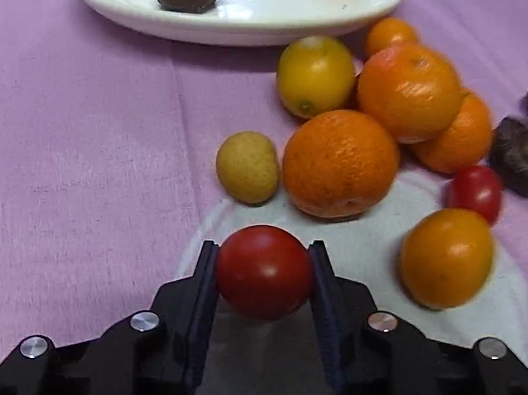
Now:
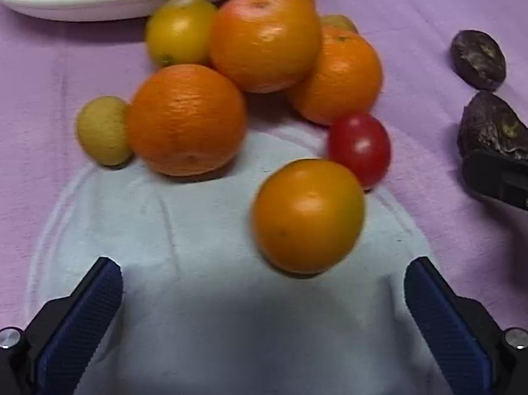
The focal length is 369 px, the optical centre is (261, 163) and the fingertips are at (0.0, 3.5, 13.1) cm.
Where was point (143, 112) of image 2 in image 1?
[319, 159]
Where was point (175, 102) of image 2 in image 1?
[352, 151]
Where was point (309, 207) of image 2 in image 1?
[464, 254]
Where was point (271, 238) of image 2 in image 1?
[427, 280]
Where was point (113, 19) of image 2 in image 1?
[220, 44]
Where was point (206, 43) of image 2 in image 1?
[346, 88]
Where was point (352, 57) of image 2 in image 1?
[474, 113]
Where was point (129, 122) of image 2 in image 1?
[289, 164]
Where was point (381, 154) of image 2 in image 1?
[496, 203]
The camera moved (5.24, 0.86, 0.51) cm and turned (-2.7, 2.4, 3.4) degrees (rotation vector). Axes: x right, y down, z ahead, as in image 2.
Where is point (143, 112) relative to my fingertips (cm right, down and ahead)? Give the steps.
Same point in image 1: (319, 159)
Lens distortion: small
Without the rotation = (319, 159) rotated by (2.7, -2.4, -3.4) degrees = (303, 139)
Shift in x = 303 − 143 = 160 px
Pixels from centre = 303 − 261 = 42 px
Depth = (focal length × move right − pixels from centre × move ahead) / shift = (369 × 5.24 − 42 × 0.51) / 160 = (1933.56 − 21.42) / 160 = 1912.14 / 160 = 12.0 cm
Right of the camera ≈ -4.0 cm
Down from the camera ≈ -1.7 cm
Offset = (right, down, depth) − fingertips = (-4.0, -1.7, 12.0) − (0.0, 3.5, 13.1) = (-4.0, -5.2, -1.1) cm
Between the fingers? no
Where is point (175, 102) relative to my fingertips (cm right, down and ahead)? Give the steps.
Same point in image 1: (352, 151)
Lens distortion: small
Without the rotation = (352, 151) rotated by (2.7, -2.4, -3.4) degrees = (335, 129)
Shift in x = 335 − 175 = 160 px
Pixels from centre = 335 − 261 = 74 px
Depth = (focal length × move right − pixels from centre × move ahead) / shift = (369 × 5.24 − 74 × 0.51) / 160 = (1933.56 − 37.74) / 160 = 1895.82 / 160 = 11.8 cm
Right of the camera = (x − centre x) × depth / focal length = (175 − 261) × 11.8 / 369 = -2.8 cm
Down from the camera = (y − centre y) × depth / focal length = (102 − 163) × 11.8 / 369 = -2.0 cm
Offset = (right, down, depth) − fingertips = (-2.8, -2.0, 11.8) − (0.0, 3.5, 13.1) = (-2.8, -5.5, -1.3) cm
Between the fingers? no
